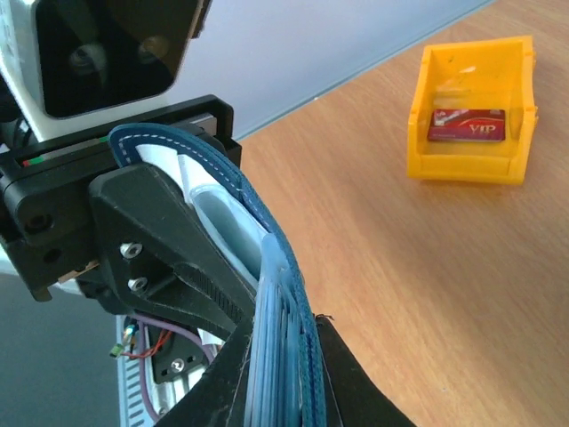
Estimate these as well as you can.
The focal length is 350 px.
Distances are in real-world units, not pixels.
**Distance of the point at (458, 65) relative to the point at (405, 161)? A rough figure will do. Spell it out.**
Fourteen centimetres.

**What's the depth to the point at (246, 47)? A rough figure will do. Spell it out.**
Fifty-seven centimetres.

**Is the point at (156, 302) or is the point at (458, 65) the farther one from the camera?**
The point at (458, 65).

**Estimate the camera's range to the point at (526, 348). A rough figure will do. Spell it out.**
Thirty-one centimetres.

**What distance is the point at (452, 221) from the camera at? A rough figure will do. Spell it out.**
Forty centimetres.

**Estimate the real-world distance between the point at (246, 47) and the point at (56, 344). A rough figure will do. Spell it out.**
Fifty-four centimetres.

